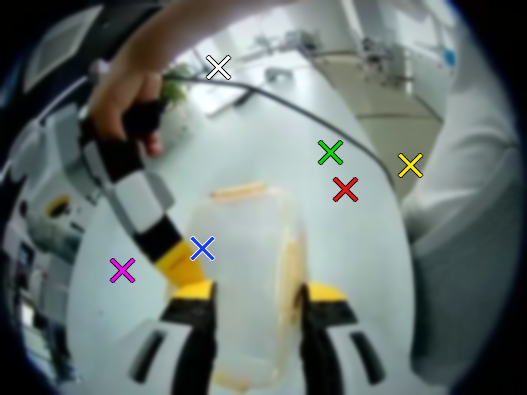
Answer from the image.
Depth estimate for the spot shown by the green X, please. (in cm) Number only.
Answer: 26.2
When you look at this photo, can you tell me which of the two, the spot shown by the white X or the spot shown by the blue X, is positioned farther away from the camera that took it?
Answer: spot shown by the white X
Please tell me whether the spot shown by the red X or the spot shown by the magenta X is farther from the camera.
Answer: spot shown by the magenta X
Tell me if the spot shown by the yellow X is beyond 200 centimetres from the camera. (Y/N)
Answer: N.
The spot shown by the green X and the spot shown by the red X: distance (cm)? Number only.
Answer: 8.0
